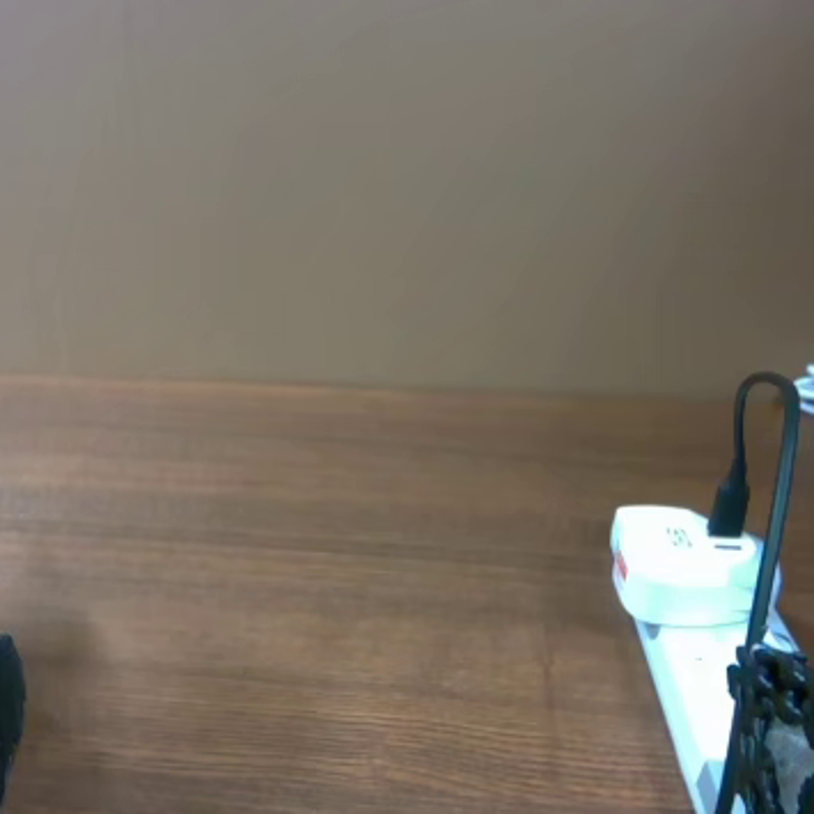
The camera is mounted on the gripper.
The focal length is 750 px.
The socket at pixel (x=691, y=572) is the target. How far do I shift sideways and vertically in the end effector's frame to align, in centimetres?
right by 13.9 centimetres and down by 13.5 centimetres
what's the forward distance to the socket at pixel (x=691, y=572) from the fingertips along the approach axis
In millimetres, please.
roughly 205 millimetres
